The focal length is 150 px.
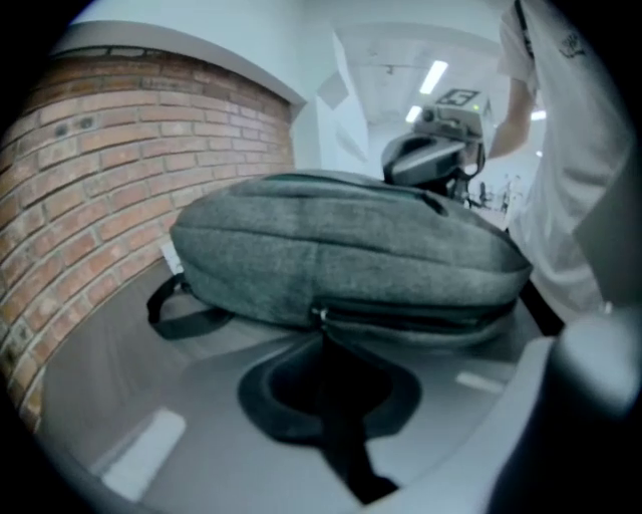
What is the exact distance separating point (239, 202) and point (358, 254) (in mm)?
106

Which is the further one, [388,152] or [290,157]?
[290,157]

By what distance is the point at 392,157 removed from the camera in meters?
0.134

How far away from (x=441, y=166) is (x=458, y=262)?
0.362 ft

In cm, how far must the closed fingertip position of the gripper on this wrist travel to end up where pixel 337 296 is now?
2.5

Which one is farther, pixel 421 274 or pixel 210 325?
pixel 210 325

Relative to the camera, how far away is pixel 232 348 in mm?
128

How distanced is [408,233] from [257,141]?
0.847m

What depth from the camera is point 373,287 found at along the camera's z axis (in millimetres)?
88

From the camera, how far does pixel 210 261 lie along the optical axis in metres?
0.111

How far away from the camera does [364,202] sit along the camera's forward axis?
10.3 centimetres

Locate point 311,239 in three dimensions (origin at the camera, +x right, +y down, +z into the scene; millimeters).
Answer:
(-7, -12, 97)

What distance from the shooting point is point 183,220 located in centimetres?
11.6

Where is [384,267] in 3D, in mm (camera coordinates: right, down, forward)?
(38, 6, 87)

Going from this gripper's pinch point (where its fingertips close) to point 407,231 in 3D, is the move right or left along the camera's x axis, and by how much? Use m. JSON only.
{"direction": "right", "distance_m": 0.049}

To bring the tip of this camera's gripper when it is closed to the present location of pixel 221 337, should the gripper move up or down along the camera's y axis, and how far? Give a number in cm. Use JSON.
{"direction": "down", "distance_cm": 3.3}

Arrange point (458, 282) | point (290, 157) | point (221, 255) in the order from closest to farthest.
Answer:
point (458, 282) < point (221, 255) < point (290, 157)

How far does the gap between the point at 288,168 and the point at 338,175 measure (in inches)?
36.17

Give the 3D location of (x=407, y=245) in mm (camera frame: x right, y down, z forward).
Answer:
(54, -8, 88)

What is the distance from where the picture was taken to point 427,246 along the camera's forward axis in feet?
0.283

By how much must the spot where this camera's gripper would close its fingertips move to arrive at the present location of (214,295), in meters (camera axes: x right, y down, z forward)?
(-0.116, -0.016, 0.020)

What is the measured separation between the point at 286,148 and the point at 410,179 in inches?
38.79

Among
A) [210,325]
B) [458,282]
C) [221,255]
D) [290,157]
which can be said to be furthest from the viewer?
[290,157]

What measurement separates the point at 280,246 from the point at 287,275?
0.066ft

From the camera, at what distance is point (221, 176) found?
47.9 cm

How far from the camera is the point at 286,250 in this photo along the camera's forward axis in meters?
0.098
